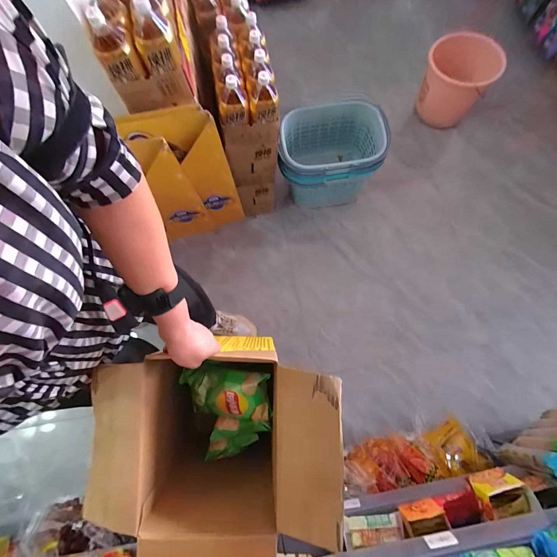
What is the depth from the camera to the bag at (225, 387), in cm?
63.9
